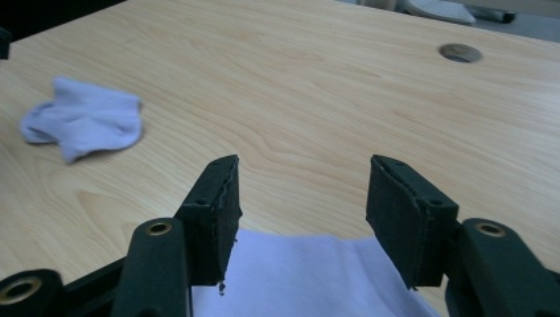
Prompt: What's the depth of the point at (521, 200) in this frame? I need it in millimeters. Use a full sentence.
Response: In this image, the depth of the point at (521, 200) is roughly 204 millimeters.

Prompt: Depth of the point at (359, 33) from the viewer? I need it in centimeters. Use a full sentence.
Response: The point at (359, 33) has a depth from the camera of 39.7 centimeters.

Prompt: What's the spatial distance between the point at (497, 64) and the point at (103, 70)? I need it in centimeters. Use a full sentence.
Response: The direct distance between the point at (497, 64) and the point at (103, 70) works out to 47.2 centimeters.

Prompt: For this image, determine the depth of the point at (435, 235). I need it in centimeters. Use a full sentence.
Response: The range from the camera to the point at (435, 235) is 7.0 centimeters.

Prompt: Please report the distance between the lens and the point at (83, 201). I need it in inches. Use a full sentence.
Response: In camera coordinates, the point at (83, 201) has a depth of 8.6 inches.

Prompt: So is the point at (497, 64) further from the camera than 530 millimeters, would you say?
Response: Nope

